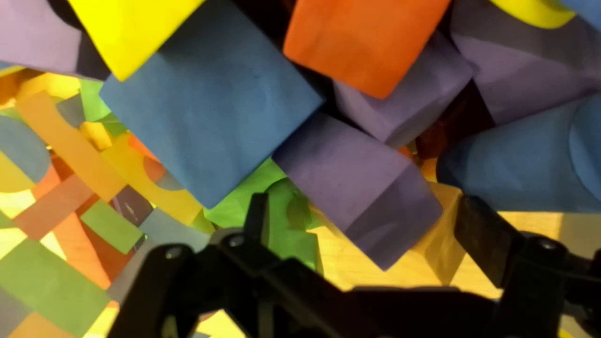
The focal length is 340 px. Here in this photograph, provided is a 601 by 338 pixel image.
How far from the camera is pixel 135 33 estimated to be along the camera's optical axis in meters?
0.110

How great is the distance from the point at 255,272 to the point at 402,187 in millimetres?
66

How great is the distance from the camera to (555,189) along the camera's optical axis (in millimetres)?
113

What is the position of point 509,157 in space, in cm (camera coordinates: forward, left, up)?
(12.7, -7.6, 0.5)

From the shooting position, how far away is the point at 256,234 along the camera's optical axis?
0.122m

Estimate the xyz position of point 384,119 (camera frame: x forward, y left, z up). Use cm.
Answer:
(12.1, -2.9, 1.8)

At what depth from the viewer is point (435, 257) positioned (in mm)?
149

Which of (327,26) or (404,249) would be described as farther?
(404,249)

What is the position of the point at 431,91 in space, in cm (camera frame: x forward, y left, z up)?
(11.9, -4.5, 2.7)

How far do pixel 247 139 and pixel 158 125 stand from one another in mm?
40

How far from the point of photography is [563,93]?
0.384ft

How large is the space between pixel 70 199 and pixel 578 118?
0.713ft

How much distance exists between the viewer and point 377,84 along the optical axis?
10.5 cm

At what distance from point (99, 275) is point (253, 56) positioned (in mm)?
133

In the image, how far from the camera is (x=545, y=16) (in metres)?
0.098

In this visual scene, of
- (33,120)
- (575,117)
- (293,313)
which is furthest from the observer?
(33,120)

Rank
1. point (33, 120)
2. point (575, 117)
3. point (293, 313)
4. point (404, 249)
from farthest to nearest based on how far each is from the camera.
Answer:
point (33, 120) > point (404, 249) > point (575, 117) > point (293, 313)

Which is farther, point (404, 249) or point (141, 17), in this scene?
point (404, 249)

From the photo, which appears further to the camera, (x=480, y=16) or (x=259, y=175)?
(x=259, y=175)

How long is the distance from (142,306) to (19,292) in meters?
0.106

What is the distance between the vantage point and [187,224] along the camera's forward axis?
0.730 ft

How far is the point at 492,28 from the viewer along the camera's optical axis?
11.3 centimetres
